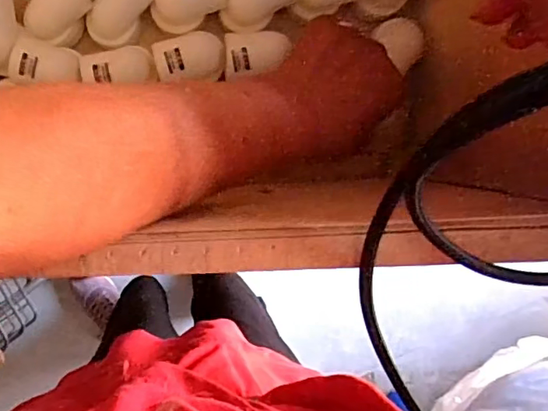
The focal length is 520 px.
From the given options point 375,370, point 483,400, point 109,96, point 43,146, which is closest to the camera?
point 43,146

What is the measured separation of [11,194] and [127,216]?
0.174ft

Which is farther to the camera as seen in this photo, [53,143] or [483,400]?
[483,400]

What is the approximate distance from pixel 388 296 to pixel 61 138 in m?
1.10

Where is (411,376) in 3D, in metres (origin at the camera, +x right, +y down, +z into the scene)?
(0.292, 0.377, 1.230)

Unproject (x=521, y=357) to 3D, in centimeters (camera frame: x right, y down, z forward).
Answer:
(40.1, 25.4, 96.3)

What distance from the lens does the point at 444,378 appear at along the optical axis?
1226 mm

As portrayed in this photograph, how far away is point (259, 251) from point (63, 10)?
269 millimetres

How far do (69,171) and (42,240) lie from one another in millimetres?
24

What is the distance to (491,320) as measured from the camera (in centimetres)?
120.7

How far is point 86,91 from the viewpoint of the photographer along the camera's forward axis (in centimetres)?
18.4

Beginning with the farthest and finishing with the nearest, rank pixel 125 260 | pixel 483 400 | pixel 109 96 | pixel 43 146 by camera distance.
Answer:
1. pixel 483 400
2. pixel 125 260
3. pixel 109 96
4. pixel 43 146

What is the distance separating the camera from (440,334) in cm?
121.0

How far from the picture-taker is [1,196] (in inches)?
5.46

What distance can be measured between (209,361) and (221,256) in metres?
0.15

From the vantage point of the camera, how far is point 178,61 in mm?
377

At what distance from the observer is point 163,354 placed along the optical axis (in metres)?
0.35

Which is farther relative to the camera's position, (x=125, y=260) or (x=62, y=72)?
(x=62, y=72)

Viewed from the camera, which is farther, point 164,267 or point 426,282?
point 426,282

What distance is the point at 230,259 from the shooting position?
8.56 inches

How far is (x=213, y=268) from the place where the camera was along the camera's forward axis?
8.50 inches

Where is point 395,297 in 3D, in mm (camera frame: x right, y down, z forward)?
(253, 199, 1197)

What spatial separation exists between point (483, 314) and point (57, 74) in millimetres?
1077
